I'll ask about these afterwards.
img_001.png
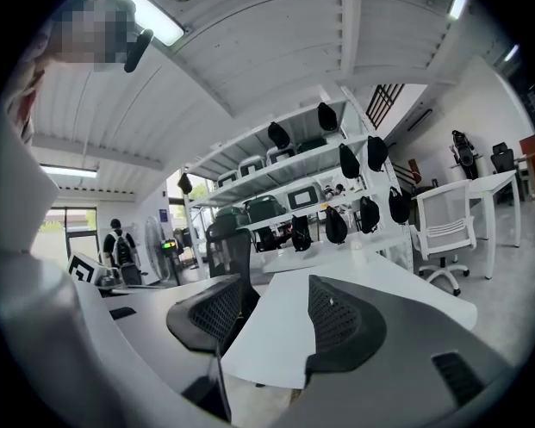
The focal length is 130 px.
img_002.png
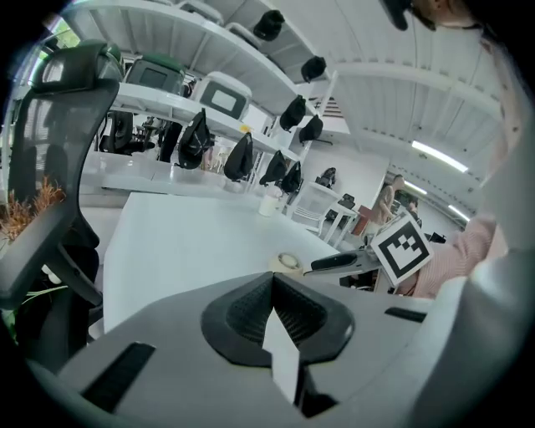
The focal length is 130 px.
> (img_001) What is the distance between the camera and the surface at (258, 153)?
Around 149.5cm.
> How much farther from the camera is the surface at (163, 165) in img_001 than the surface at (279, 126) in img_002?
116.1cm.
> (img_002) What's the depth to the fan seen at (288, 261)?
Around 24.0cm.
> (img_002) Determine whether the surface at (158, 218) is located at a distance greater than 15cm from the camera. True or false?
True.
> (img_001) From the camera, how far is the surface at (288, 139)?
Around 96.8cm.
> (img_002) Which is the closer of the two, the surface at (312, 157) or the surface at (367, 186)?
The surface at (367, 186).
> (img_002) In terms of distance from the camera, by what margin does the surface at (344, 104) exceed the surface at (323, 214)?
Around 49.6cm.
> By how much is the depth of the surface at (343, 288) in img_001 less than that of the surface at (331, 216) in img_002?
379.1cm.
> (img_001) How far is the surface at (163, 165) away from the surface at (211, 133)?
Around 147.0cm.
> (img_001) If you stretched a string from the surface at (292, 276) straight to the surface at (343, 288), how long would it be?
Around 73.4cm.
